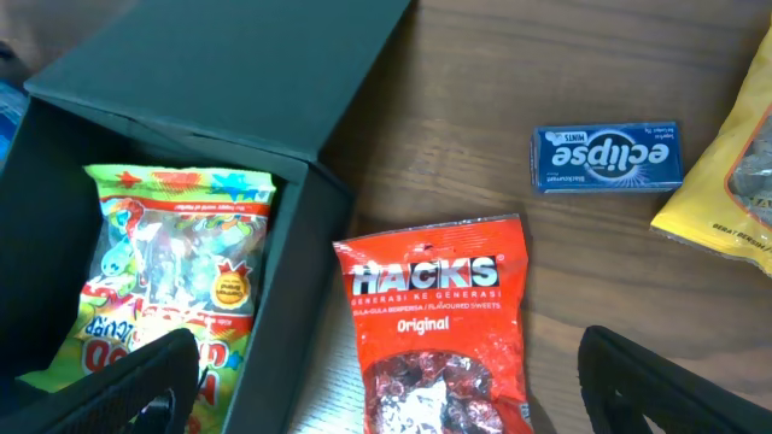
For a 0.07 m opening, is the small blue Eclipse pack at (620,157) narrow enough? Yes
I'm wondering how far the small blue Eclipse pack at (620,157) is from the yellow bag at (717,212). About 0.056 m, straight-line.
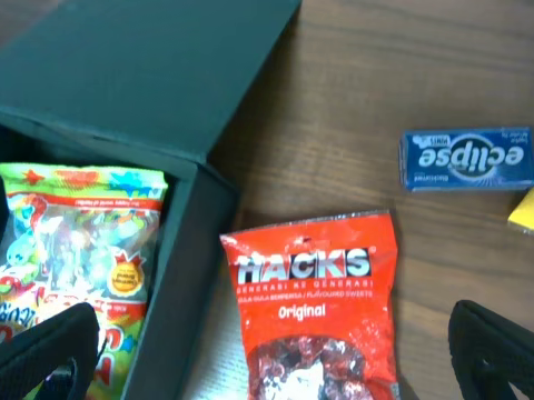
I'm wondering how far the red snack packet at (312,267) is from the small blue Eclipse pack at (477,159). About 0.124 m, straight-line.
